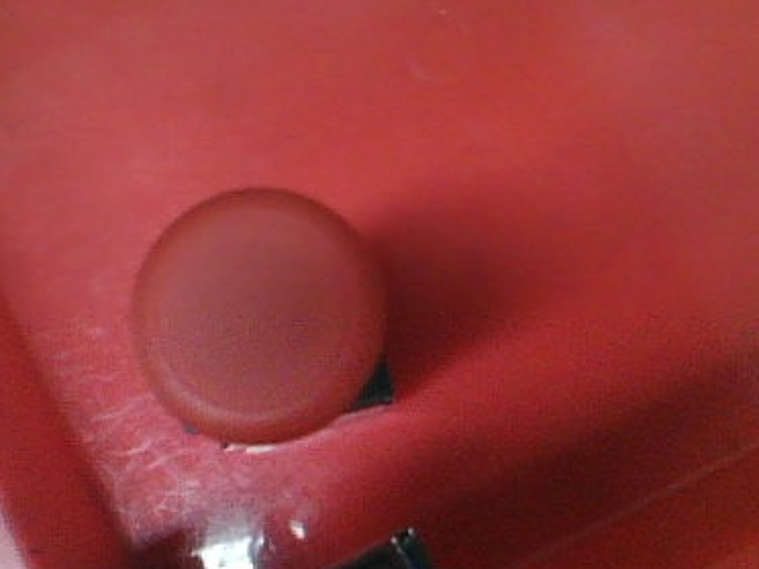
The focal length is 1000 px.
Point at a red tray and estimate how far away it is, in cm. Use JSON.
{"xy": [627, 156], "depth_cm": 22.4}
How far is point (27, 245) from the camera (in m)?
0.23
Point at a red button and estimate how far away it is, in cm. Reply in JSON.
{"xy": [260, 292], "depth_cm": 15.2}
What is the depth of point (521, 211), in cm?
22.6
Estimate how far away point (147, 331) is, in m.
0.15
